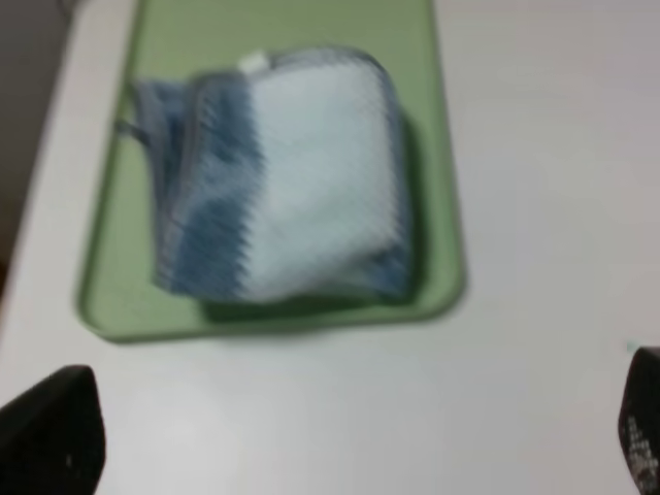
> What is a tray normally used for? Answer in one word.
Carrying
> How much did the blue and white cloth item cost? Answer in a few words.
Can't tell from the photo.
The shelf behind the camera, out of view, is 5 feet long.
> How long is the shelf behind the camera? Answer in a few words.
5 feet.
> What distance is there between the spot at pixel <36, 111> and the spot at pixel <509, 287>, in centimeters? Just the number.
68.9
> Okay, the spot @ <284, 175> versus the tray @ <433, 135>: which one's closer to the camera?
spot @ <284, 175>
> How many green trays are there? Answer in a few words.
One green tray.
> I'm wondering how far the tray @ <433, 135> is from the spot @ <284, 175>. Report lengths in centimeters. Just the number.
14.3
